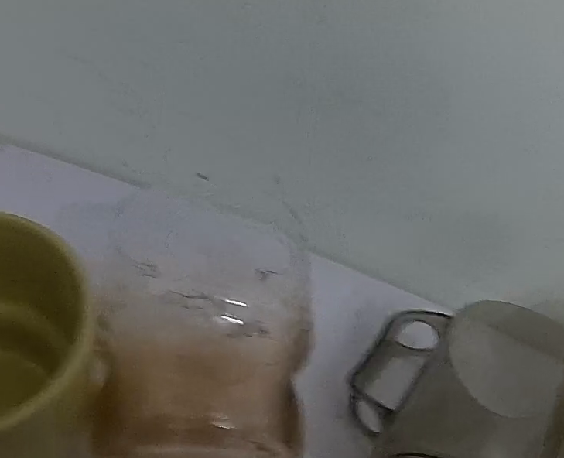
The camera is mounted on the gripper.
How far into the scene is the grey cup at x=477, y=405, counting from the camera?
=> 0.19 meters
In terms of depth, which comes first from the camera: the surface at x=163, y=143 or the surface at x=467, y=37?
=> the surface at x=467, y=37
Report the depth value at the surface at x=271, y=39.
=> 0.25 meters
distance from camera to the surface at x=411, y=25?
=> 0.23 meters
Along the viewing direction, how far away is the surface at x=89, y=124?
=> 0.31 meters
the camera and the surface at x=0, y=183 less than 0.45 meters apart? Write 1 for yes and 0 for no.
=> 1
